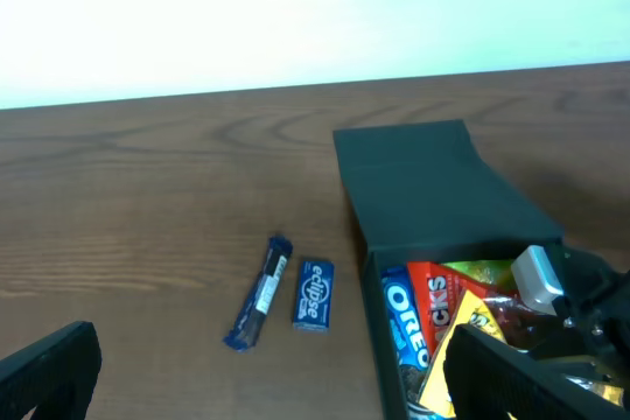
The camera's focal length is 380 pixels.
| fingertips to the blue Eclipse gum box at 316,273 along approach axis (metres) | 0.30 |
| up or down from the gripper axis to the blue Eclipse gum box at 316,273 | down |
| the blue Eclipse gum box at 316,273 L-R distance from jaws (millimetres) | right 57 |
